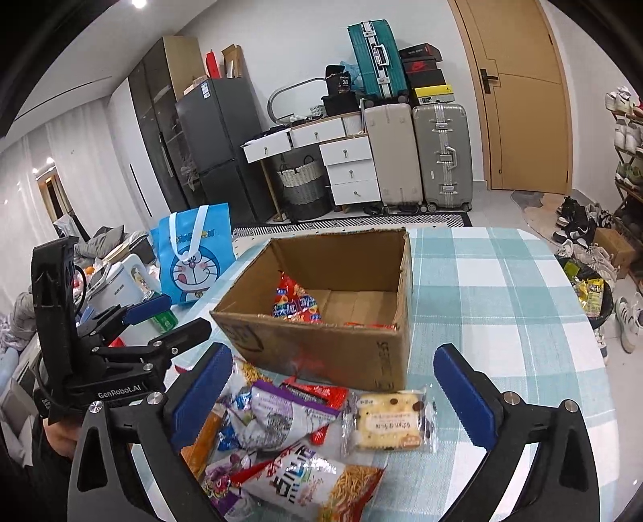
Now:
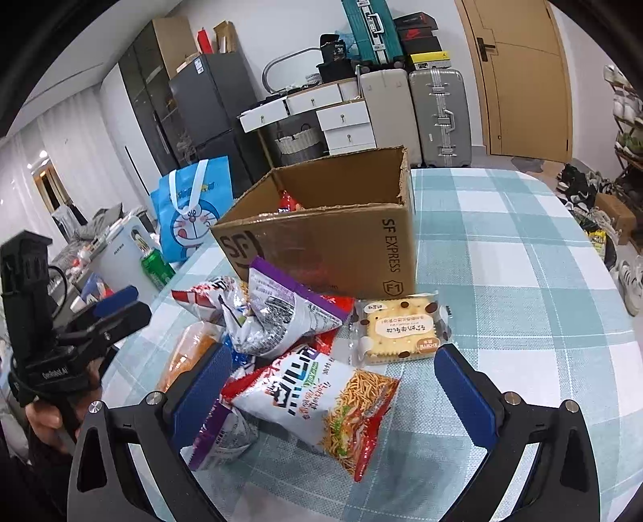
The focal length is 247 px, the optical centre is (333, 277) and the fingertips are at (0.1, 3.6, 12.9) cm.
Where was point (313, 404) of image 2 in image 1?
[309, 498]
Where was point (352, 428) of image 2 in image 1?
[340, 514]
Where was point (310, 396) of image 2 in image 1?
[306, 491]
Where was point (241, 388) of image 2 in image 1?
[248, 476]
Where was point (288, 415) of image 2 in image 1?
[288, 502]
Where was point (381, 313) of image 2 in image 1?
[371, 408]
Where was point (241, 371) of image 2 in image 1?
[247, 460]
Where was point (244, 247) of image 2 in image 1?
[244, 336]
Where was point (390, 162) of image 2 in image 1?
[391, 247]
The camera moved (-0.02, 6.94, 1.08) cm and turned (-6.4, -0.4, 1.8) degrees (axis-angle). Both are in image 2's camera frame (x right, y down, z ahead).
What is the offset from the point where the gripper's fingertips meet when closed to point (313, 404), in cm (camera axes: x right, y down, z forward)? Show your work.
In image 1: (309, 498)
Lens distortion: too large to triangulate
Estimated depth ≈ 12.9 cm
Right of the camera ≈ -1.1 cm
Down from the camera ≈ 7.3 cm
Offset = (right, down, depth) − fingertips = (-1.1, 7.3, 12.9) − (0.1, 3.6, 12.9) = (-1.2, 3.7, 0.0) cm
Is that point where the fingertips would close? no
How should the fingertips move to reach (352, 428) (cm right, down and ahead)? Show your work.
In image 1: (340, 514)
Lens distortion: too large to triangulate
Estimated depth ≈ 12.3 cm
Right of the camera ≈ 1.1 cm
Down from the camera ≈ 8.7 cm
Offset = (right, down, depth) − fingertips = (1.1, 8.7, 12.3) − (0.1, 3.6, 12.9) = (1.0, 5.1, -0.6) cm
Is that point where the fingertips would close? no
